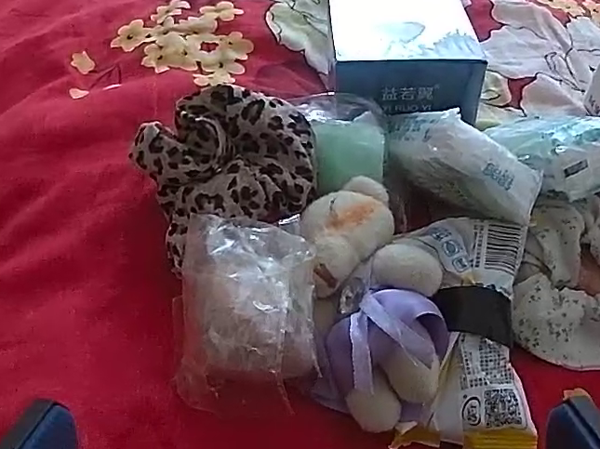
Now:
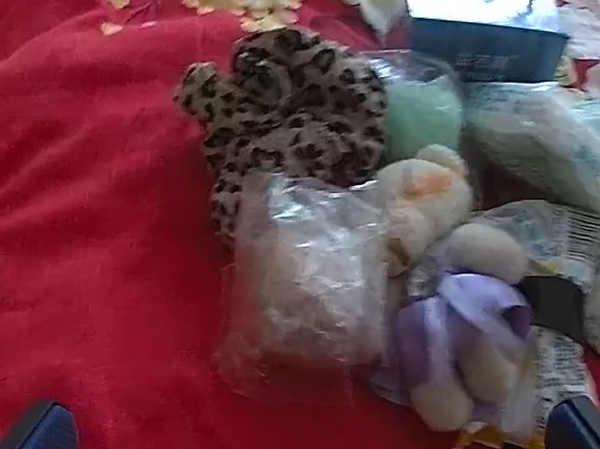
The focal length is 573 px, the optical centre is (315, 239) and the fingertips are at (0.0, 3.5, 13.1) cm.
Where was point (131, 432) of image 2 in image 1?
[104, 448]
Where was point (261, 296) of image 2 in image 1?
[203, 322]
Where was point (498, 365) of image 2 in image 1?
[414, 370]
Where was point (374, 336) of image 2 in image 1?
[304, 351]
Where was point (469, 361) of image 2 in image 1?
[390, 367]
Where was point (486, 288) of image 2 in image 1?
[403, 301]
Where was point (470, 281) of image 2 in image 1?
[388, 296]
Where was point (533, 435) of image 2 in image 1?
[465, 433]
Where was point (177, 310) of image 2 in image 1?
[141, 341]
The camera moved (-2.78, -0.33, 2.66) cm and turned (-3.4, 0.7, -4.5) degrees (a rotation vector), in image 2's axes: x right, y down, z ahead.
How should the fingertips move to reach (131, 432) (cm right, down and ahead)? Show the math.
Match in image 1: (104, 448)
Lens distortion: too large to triangulate
Estimated depth: about 17.5 cm
Right of the camera: about -6.1 cm
Down from the camera: about 6.4 cm
Offset = (right, down, depth) - fingertips = (-6.1, 6.4, 17.5) - (0.0, 3.5, 13.1) = (-6.1, 2.9, 4.4) cm
Between the fingers? no
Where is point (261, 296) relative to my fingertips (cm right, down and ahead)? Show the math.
Match in image 1: (203, 322)
Lens distortion: small
Without the rotation = (203, 322) rotated by (3.4, -0.7, 4.5) degrees = (192, 278)
Parallax in x = 192 - 261 = -69 px
Pixels from centre = 192 - 315 = -123 px
Depth = (focal length * move right - pixels from centre * move ahead) / parallax = (573 * (-2.78) - (-123) * 2.66) / (-69) = (-1592.94 - (-327.18)) / (-69) = -1265.76 / (-69) = 18.3 cm
Right of the camera = (x - centre x) * depth / focal length = (261 - 315) * 18.3 / 573 = -1.7 cm
Down from the camera = (y - centre y) * depth / focal length = (296 - 239) * 18.3 / 573 = 1.8 cm
Offset = (right, down, depth) - fingertips = (-1.7, 1.8, 18.3) - (0.0, 3.5, 13.1) = (-1.7, -1.7, 5.2) cm
Between the fingers? no
